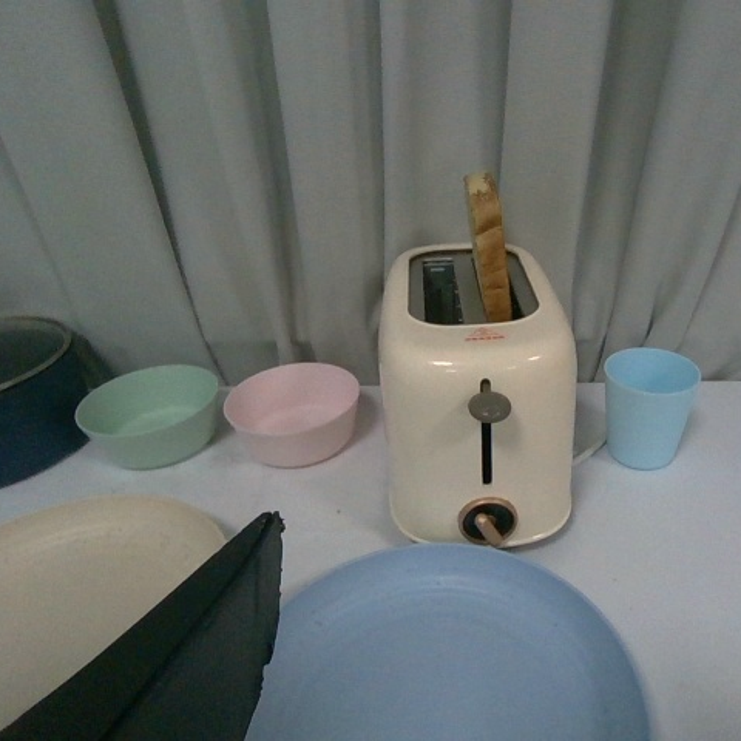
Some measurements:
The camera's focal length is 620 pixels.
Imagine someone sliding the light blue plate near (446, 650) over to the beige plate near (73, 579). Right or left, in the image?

left

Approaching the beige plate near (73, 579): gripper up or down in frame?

down

